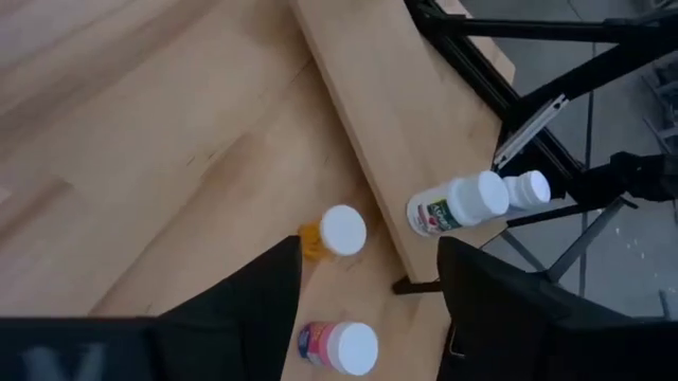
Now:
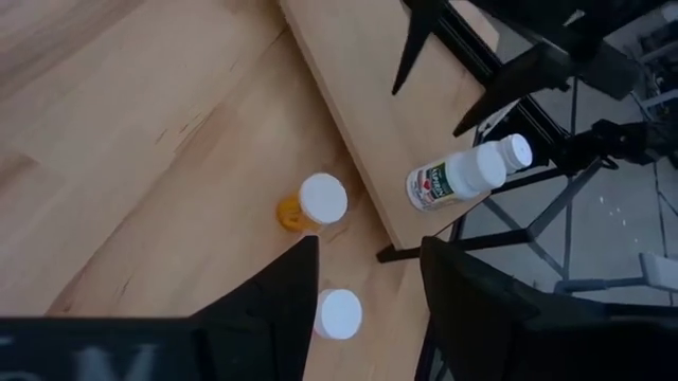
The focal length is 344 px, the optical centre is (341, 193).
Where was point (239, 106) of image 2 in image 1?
[264, 135]
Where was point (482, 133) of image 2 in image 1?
[498, 166]
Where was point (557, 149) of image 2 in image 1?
[575, 183]
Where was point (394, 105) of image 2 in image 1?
[414, 138]
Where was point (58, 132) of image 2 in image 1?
[94, 157]
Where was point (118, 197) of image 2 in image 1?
[145, 221]
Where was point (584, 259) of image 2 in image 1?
[600, 294]
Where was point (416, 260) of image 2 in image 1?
[432, 294]
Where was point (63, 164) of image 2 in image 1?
[96, 188]
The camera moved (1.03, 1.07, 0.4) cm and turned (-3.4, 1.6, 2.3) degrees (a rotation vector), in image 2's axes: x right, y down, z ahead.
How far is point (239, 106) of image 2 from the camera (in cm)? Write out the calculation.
Match in image 1: (264, 135)
Lens distortion: small
With the camera's turn undone = (264, 135) rotated by (3.4, -1.6, -2.3) degrees = (250, 117)
Parallax in x = 250 - 239 = 11 px
Pixels from centre = 250 - 341 = -91 px
Depth = (focal length × move right - pixels from centre × move ahead) / parallax = (344 × 1.03 - (-91) × 0.4) / 11 = (354.32 - (-36.4)) / 11 = 390.72 / 11 = 35.5 cm
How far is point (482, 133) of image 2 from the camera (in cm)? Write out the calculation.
Match in image 1: (498, 166)
Lens distortion: small
With the camera's turn undone = (498, 166) rotated by (3.4, -1.6, -2.3) degrees = (486, 140)
Parallax in y = 140 - 133 = 7 px, too small to triangulate
Depth ≈ 58.6 cm
